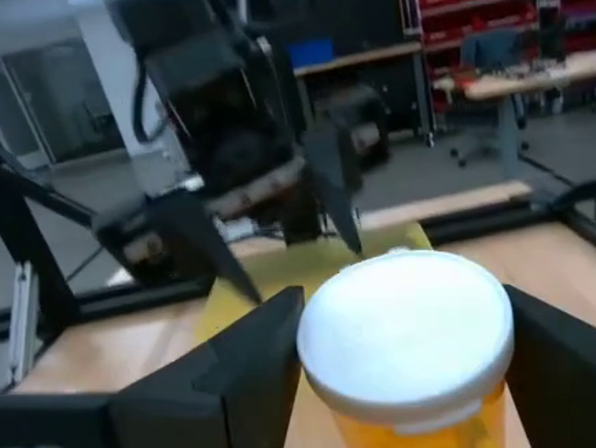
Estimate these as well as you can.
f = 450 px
[request] In this image, is the white cap located at column 407, row 325 narrower than 2 centimetres?
[reply] nope
[request] camera to the white cap located at column 407, row 325 distance pls
I need it in cm. A rough figure will do. Spell it out.
[reply] nine centimetres
